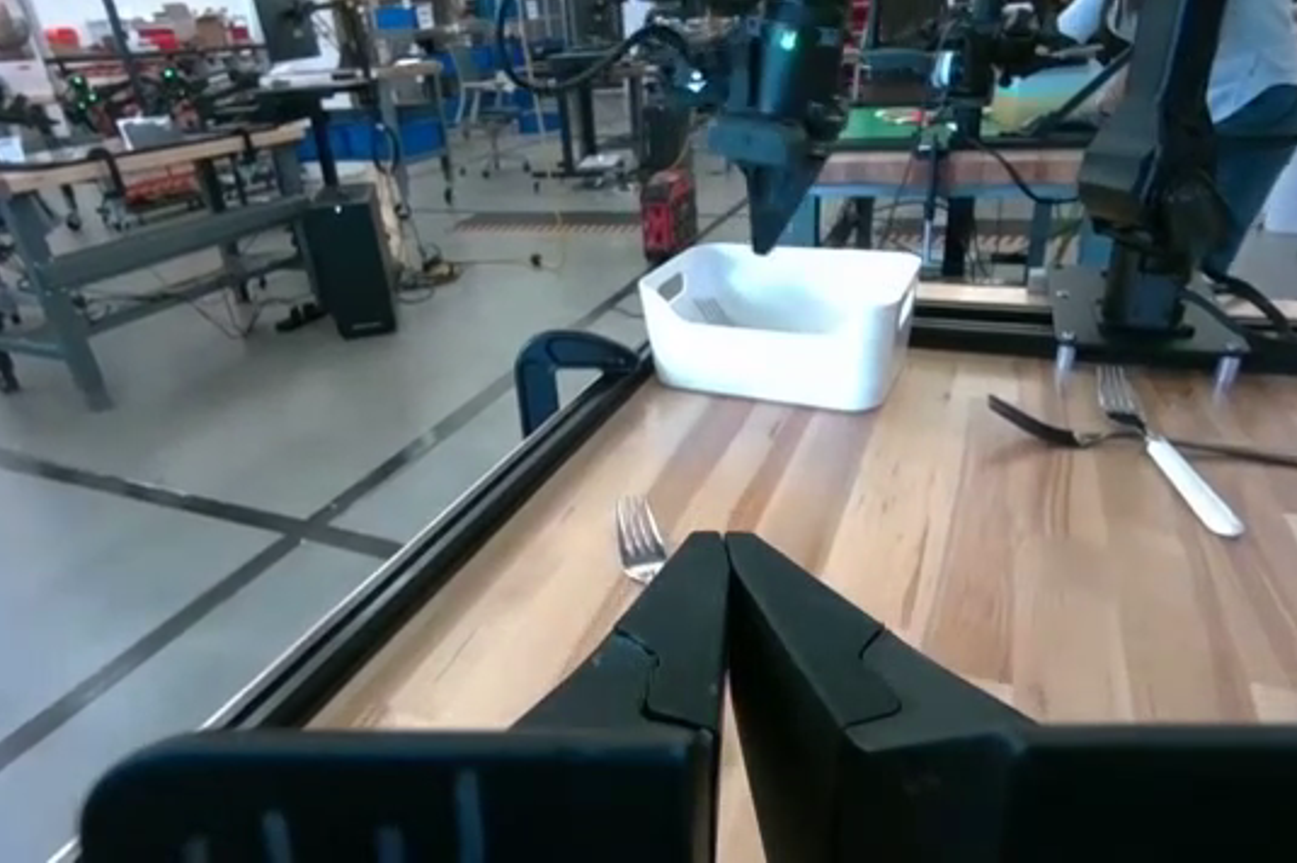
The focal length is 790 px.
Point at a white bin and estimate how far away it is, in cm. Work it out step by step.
Pixel: (791, 350)
Edge pixels: (646, 319), (905, 333)
Size in the image = √((905 − 646)² + (333 − 319)²) = 259 px
Physical size ≈ 18.9 cm
Distance = focal length × physical size / size in the image = 790 × 18.9 / 259 = 57.6 cm
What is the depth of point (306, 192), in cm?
362.8
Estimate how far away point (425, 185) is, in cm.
586.1
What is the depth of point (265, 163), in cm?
373.4
